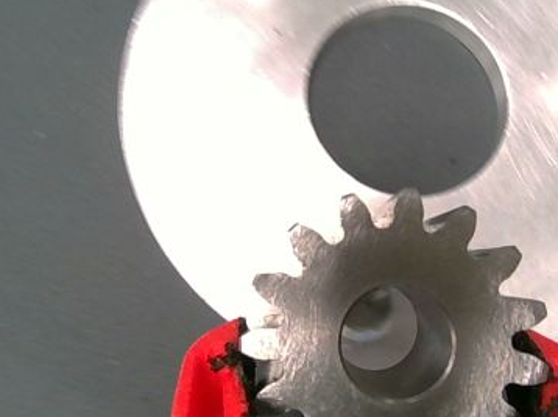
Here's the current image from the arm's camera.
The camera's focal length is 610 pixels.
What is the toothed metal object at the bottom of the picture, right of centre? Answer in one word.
Gear
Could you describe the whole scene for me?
A metal gear with a round hole through its middle is held between red gripper fingers at the bottom of the view. Behind it is a larger, shiny metal plate with a curved edge and a round hole, lying on a plain grey surface.
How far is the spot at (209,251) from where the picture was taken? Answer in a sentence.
The scene depth at the spot at (209,251) is 0.135 metres.
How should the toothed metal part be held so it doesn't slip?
Grip it firmly on opposite sides.
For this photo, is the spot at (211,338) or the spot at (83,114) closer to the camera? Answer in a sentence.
Measured from the camera, the closer of the spot at (211,338) and the spot at (83,114) is the spot at (211,338).
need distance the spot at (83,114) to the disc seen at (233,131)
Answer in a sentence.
As the crow flies, the spot at (83,114) to the disc seen at (233,131) is 0.036 metres.
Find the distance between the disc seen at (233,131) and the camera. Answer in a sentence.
The camera sees the disc seen at (233,131) at a depth of 0.140 metres.
